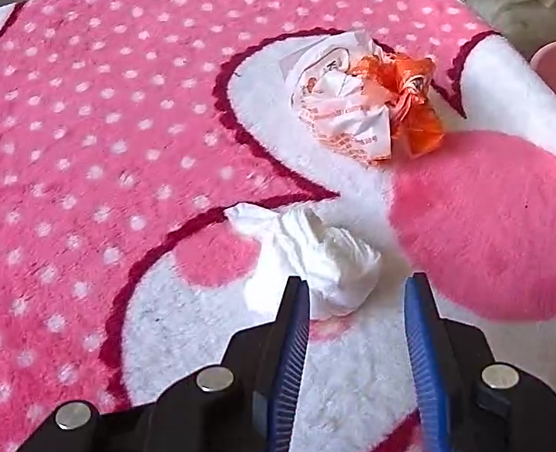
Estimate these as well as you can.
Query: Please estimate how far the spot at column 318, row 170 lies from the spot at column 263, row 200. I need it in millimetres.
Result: They're about 30 millimetres apart.
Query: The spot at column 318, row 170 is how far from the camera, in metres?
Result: That's 0.208 metres.
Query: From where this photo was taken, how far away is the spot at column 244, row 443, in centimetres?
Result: Estimated at 7.5 centimetres.
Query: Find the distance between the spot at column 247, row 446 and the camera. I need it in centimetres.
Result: Looks like 7.4 centimetres.
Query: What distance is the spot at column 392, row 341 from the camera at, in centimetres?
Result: About 16.4 centimetres.
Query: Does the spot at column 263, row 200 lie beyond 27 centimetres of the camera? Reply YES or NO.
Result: NO
